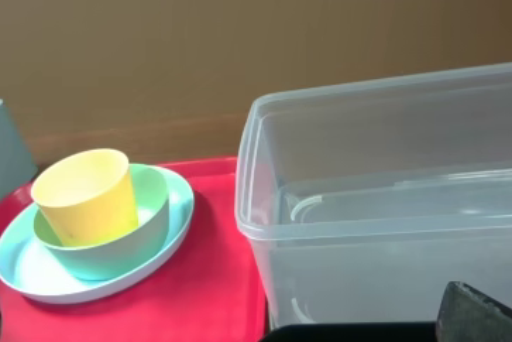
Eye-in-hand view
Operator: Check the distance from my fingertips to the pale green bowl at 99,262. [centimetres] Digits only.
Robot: 27.3
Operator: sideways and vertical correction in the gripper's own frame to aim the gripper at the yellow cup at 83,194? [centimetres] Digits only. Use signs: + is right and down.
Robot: [-10.3, 11.3]
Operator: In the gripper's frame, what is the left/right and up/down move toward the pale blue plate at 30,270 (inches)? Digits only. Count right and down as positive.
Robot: [-6.5, 8.0]
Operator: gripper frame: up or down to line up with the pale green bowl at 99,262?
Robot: down
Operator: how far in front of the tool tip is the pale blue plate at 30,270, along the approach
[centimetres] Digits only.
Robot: 23.9
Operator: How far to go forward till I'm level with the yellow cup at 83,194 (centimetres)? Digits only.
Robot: 22.2
